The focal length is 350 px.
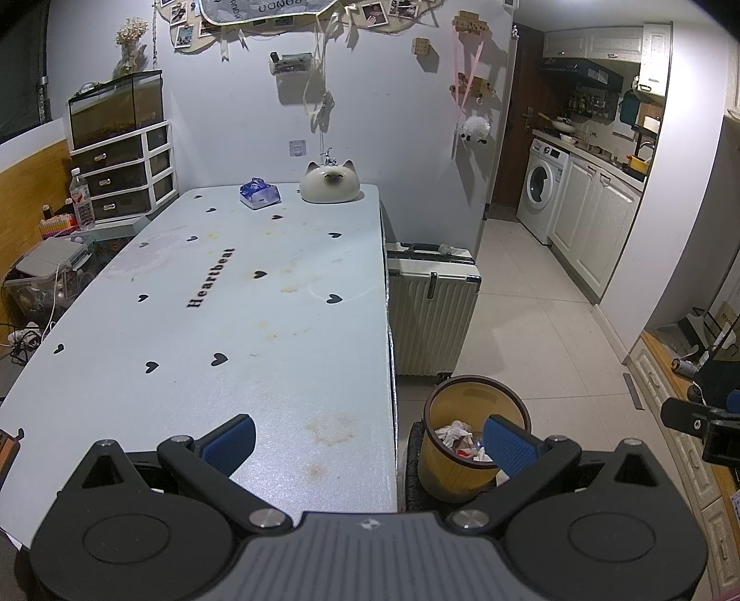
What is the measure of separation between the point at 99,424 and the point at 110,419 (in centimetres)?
2.0

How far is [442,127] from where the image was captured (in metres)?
0.959

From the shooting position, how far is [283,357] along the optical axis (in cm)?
49.5

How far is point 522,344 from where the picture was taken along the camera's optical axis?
167.4 cm

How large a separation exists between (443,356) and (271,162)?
3.177 ft

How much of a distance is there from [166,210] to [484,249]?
2.158m

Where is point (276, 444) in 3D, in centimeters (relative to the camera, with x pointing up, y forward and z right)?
(-12.7, 38.8, -11.0)

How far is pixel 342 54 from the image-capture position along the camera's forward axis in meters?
0.796

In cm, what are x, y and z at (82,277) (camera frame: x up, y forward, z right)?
(19.1, 79.4, -90.1)

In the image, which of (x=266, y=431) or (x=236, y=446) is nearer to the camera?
(x=236, y=446)

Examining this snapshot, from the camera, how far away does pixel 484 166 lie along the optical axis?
3.429 ft

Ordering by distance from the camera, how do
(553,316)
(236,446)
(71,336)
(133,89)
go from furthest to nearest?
(553,316)
(133,89)
(71,336)
(236,446)

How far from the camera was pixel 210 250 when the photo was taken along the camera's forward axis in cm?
72.8

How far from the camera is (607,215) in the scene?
1.707m

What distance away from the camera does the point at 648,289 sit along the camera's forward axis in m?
1.375

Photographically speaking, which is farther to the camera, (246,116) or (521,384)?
(521,384)

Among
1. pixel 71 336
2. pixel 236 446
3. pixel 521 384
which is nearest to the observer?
pixel 236 446

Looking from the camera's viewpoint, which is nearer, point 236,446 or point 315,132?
point 236,446

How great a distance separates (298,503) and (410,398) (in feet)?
3.586

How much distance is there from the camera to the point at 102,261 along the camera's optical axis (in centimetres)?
90.1

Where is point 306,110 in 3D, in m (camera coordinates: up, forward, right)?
(0.734, 0.925, -0.199)

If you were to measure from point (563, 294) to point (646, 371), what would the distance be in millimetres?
842

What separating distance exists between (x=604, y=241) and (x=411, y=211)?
4.891 feet
